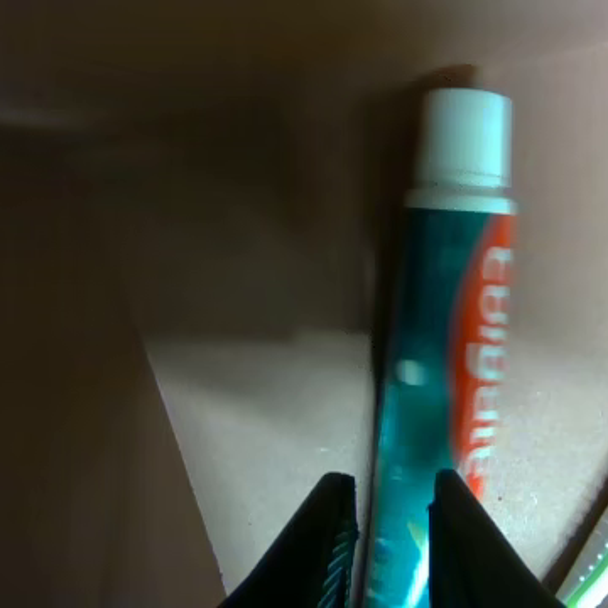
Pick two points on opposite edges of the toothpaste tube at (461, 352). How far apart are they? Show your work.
True span ≈ 2.3 cm
Edges: (389, 344), (503, 357)
Span in pixels = sqrt((503 - 389)^2 + (357 - 344)^2) = 115 px
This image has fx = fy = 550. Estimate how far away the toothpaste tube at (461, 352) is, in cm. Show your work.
Depth = focal length * true span / span in pixels = 550 * 2.3 / 115 = 11.0 cm
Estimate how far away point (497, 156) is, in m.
0.11
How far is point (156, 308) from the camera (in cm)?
12.2
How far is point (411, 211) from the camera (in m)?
0.11
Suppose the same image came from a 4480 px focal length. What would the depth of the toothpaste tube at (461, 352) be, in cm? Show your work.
Depth = focal length * true span / span in pixels = 4480 * 2.3 / 115 = 89.6 cm
